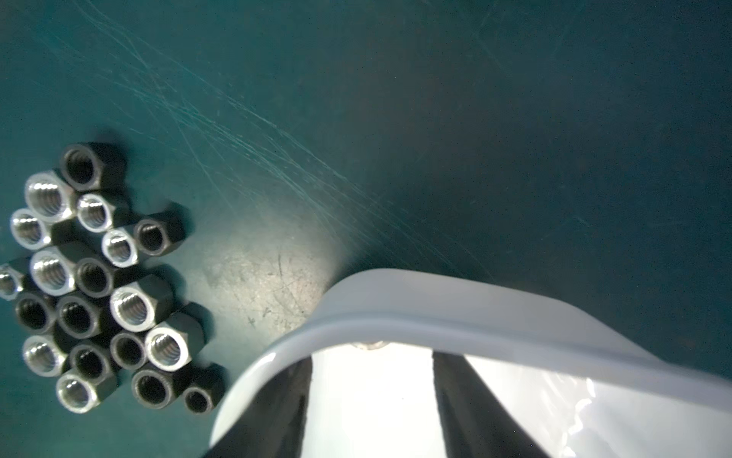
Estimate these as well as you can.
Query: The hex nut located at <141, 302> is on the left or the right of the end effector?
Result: left
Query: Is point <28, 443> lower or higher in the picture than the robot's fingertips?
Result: lower
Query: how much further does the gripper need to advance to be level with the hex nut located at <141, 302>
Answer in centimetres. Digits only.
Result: 3.8
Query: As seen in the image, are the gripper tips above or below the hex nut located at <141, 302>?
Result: below
